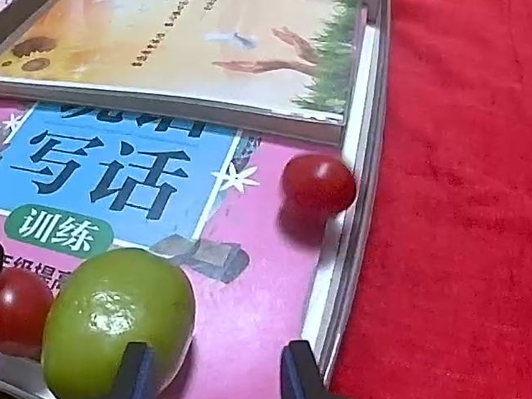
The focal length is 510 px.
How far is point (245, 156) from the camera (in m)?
0.225
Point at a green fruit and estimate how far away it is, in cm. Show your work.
Location: (125, 295)
Opposite edges: (43, 337), (194, 309)
Span in pixels = √((194 − 43)² + (337 − 309)²) = 154 px
Physical span ≈ 4.6 cm
Depth = focal length × physical span / span in pixels = 510 × 4.6 / 154 = 15.2 cm
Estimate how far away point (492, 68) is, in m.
0.252
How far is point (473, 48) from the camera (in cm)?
26.4
